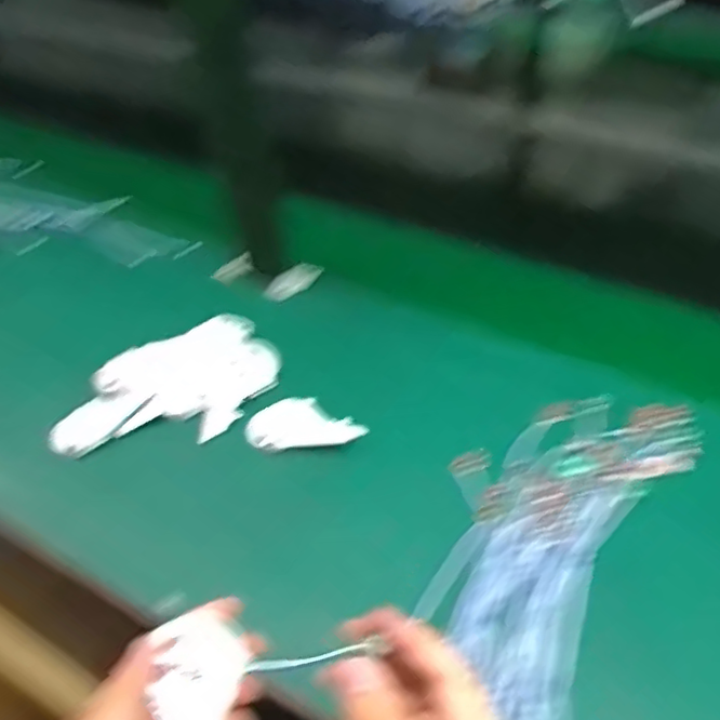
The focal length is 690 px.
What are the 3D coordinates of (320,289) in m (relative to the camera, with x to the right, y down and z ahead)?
(-0.045, -0.081, 0.790)

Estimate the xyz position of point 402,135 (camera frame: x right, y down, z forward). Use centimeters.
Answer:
(11.8, -61.9, 190.2)

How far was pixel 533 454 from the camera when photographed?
600 millimetres

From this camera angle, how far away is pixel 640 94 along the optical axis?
5.798ft

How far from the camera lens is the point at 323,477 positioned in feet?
3.674

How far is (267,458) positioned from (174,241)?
1.280ft

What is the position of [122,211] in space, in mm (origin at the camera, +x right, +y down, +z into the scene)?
(-312, -195, 902)

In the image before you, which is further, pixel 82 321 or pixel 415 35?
pixel 415 35

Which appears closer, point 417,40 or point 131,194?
point 131,194

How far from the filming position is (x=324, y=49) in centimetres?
150.5

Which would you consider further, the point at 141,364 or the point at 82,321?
the point at 82,321

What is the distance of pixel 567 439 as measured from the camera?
607mm

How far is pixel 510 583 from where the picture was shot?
51.9cm

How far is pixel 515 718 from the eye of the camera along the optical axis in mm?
457

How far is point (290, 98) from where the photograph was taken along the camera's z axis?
1566mm

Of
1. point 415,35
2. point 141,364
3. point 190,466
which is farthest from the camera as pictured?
point 415,35

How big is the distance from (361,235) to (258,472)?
1.513 feet

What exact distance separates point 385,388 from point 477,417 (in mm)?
124

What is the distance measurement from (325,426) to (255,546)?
0.561m

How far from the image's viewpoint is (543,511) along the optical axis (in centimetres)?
55.6

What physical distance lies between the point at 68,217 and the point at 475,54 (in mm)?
1279

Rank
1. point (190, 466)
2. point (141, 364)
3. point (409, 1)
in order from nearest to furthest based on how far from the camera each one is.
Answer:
point (141, 364), point (190, 466), point (409, 1)

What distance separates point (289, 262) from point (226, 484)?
1.419ft
